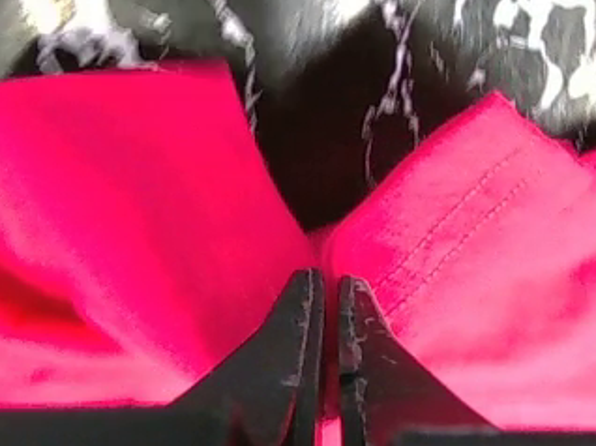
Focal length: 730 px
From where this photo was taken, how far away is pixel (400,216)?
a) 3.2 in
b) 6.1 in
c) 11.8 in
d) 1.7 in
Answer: b)
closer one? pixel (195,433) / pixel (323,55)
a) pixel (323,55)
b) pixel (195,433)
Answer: b)
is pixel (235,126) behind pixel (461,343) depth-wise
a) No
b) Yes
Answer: a)
